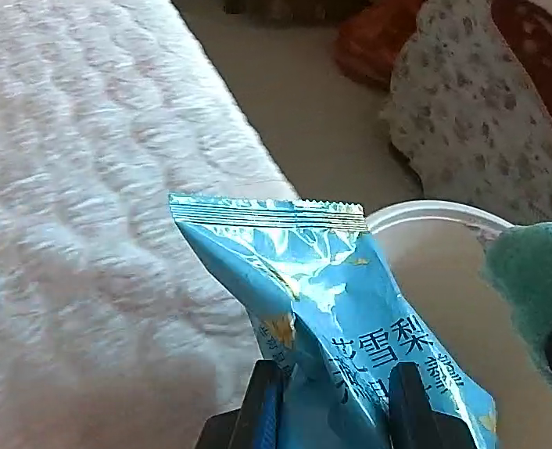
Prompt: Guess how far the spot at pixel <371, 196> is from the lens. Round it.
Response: The spot at pixel <371, 196> sits about 96 cm away.

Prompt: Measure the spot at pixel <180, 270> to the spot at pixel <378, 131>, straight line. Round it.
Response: Somewhere around 97 cm.

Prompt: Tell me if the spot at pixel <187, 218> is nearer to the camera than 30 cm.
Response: Yes

